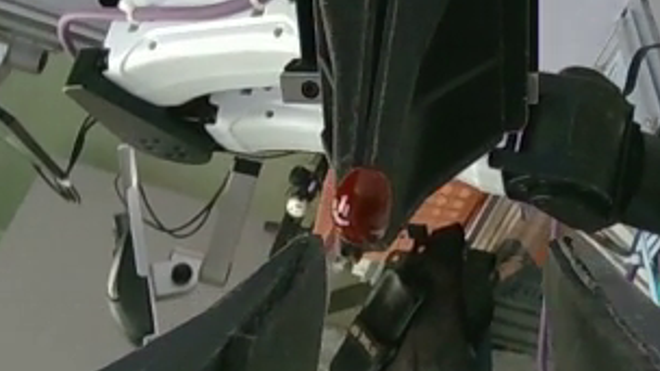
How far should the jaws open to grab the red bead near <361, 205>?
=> Looks like 11 millimeters.
